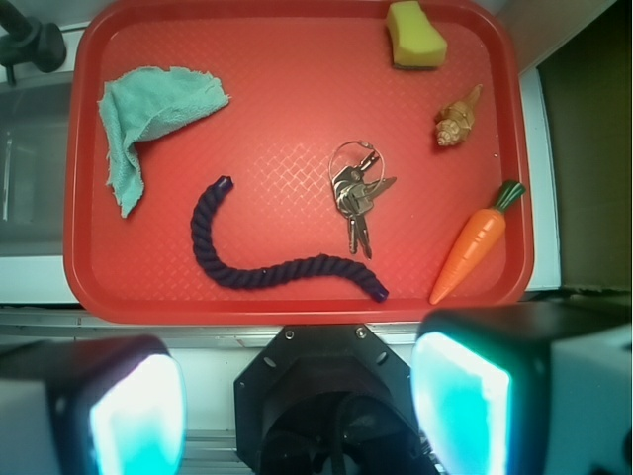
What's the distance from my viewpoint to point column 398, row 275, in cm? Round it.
Close to 29 cm.
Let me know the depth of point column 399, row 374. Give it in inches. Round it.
The camera is 10 in from point column 399, row 374.
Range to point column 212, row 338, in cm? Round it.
29 cm, roughly.
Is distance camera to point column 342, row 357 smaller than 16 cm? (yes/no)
no
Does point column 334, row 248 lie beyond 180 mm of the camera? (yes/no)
yes
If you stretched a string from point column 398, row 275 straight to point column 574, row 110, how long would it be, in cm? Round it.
Estimated: 23 cm.
